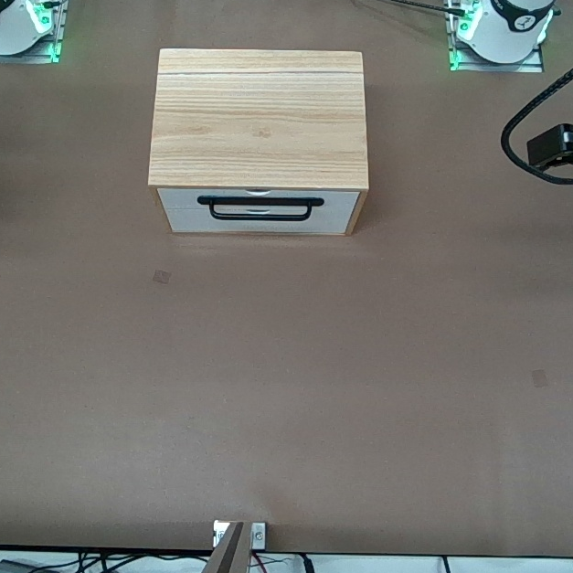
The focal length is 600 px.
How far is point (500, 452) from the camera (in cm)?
100.3
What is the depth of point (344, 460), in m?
1.007
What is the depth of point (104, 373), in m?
1.055
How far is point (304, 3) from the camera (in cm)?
130.5
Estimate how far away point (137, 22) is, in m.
1.303
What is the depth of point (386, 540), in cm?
96.5
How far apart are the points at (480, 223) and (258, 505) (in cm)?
66.1
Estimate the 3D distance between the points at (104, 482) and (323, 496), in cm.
36.6
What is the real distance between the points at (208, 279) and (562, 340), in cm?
64.9
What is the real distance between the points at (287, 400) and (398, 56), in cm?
76.3
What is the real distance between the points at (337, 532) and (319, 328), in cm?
33.9
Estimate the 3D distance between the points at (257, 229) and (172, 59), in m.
0.334
